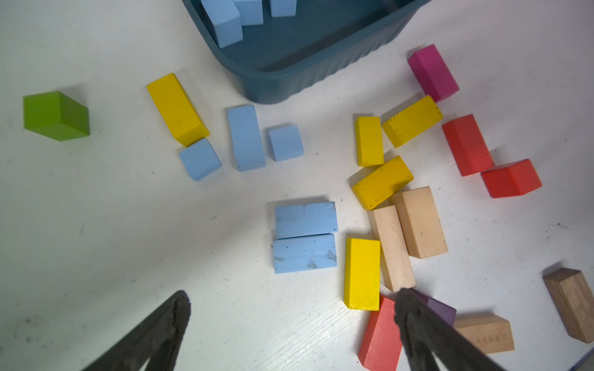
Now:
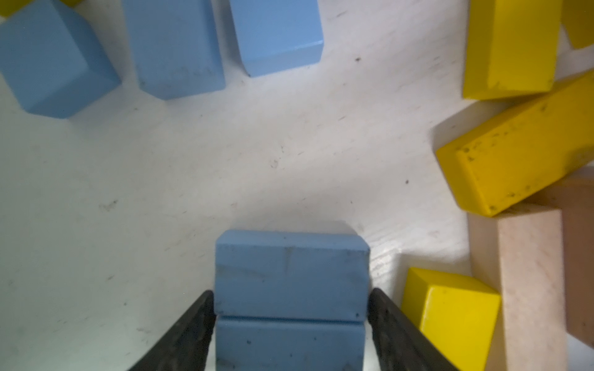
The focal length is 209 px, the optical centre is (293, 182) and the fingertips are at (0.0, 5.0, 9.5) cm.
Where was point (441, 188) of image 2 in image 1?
[355, 202]
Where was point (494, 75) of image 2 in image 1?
[363, 158]
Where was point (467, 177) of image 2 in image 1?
[360, 195]
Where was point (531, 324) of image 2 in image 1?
[394, 252]
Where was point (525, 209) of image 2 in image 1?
[384, 206]
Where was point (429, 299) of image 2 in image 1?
[352, 244]
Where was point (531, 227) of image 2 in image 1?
[385, 212]
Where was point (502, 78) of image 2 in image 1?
[366, 160]
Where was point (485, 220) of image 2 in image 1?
[370, 212]
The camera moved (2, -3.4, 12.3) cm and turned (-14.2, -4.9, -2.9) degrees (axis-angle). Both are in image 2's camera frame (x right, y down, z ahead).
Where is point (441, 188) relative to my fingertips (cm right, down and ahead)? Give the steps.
In image 1: (355, 202)
Lens distortion: small
With the camera's turn undone = (355, 202) rotated by (14.2, 4.9, 2.9) degrees = (376, 153)
Parallax in x = 376 − 441 = -65 px
Pixels from centre = 376 − 293 = 83 px
Depth = (focal length × move right − pixels from centre × move ahead) ÷ parallax = (209 × 2 − 83 × 12.3) ÷ (-65) = (418 − 1020.9) ÷ (-65) = -602.9 ÷ (-65) = 9.3 cm
Right of the camera = (x − centre x) × depth ÷ focal length = (441 − 293) × 9.3 ÷ 209 = 6.6 cm
Down from the camera = (y − centre y) × depth ÷ focal length = (188 − 182) × 9.3 ÷ 209 = 0.3 cm
Offset = (right, down, depth) − fingertips = (6.6, 0.3, 9.3) − (0.0, 5.0, 9.5) = (6.6, -4.7, -0.2) cm
If I closed now, would that point be between the fingertips? no
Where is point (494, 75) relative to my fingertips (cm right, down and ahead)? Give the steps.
In image 1: (363, 158)
Lens distortion: small
With the camera's turn undone = (363, 158) rotated by (14.2, 4.9, 2.9) degrees = (391, 105)
Parallax in x = 391 − 494 = -103 px
Pixels from centre = 391 − 293 = 98 px
Depth = (focal length × move right − pixels from centre × move ahead) ÷ parallax = (209 × 2 − 98 × 12.3) ÷ (-103) = (418 − 1205.4) ÷ (-103) = -787.4 ÷ (-103) = 7.6 cm
Right of the camera ≈ 7.4 cm
Down from the camera ≈ -3.7 cm
Offset = (right, down, depth) − fingertips = (7.4, -3.7, 7.6) − (0.0, 5.0, 9.5) = (7.4, -8.7, -1.9) cm
If I closed now, would that point be between the fingertips? no
